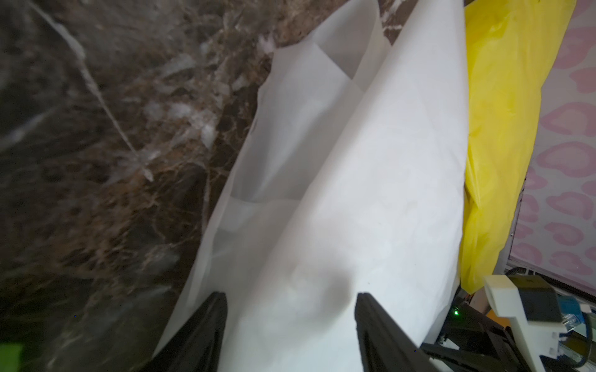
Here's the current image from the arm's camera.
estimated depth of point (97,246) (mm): 72
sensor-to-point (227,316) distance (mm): 87
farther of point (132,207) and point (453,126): point (453,126)
